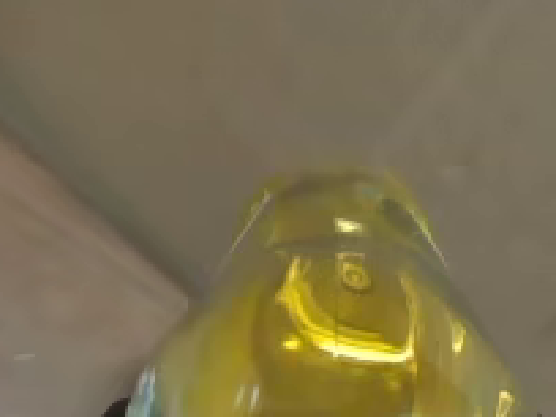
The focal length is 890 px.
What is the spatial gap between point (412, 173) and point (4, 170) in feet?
0.948

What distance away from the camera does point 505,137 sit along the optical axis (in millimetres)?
439

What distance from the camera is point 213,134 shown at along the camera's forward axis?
544 mm

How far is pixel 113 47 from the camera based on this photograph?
1.822 ft

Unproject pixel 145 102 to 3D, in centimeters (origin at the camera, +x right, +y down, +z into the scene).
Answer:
(-8.2, -6.8, 56.1)

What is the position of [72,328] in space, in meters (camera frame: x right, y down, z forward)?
(-0.124, 0.072, 0.562)

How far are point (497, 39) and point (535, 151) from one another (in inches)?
2.41

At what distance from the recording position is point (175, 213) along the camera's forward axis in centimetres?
59.4

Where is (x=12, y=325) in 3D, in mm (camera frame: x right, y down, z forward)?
(-156, 68, 547)

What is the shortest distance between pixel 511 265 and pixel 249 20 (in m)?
0.197

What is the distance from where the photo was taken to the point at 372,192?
1.640 ft

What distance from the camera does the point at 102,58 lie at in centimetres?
56.4

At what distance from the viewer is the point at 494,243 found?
18.68 inches

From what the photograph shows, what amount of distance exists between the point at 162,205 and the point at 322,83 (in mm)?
167

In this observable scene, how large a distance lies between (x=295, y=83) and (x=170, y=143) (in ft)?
0.367

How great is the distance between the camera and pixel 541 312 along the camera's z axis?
47.9 cm

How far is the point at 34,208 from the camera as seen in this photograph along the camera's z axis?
23.75 inches
